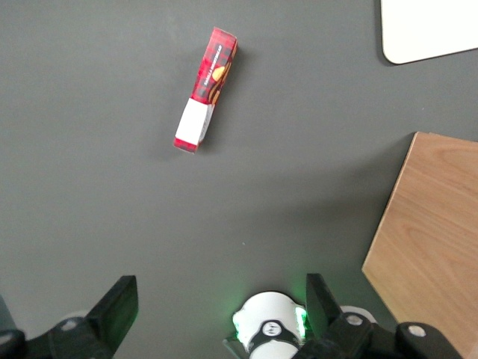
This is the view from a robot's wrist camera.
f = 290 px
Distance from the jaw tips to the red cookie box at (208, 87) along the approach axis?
36 centimeters more.
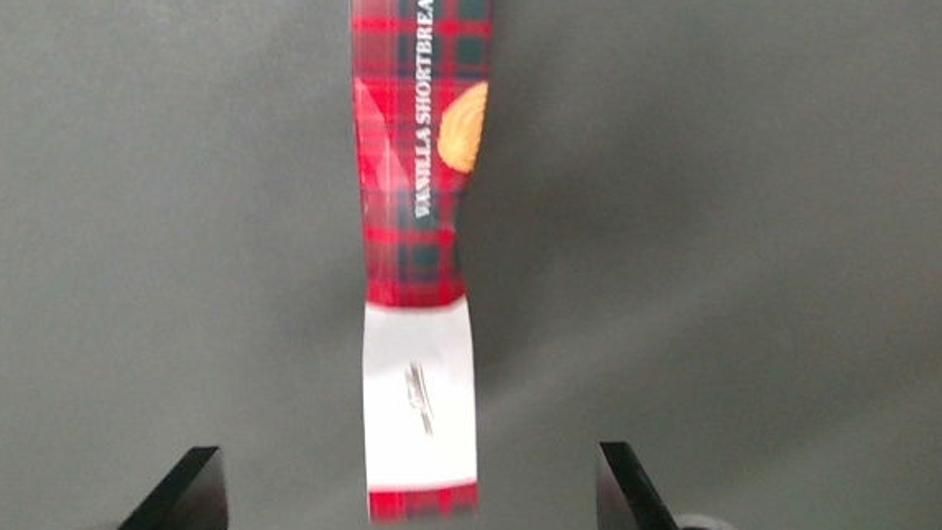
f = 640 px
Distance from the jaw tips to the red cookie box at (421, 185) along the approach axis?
5 centimeters more.
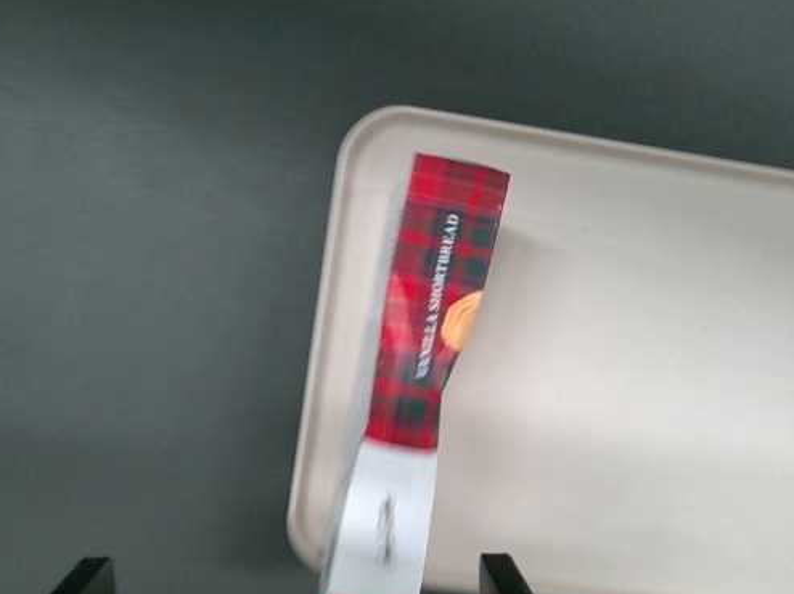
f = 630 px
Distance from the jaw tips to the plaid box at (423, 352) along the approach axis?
10 centimeters more.
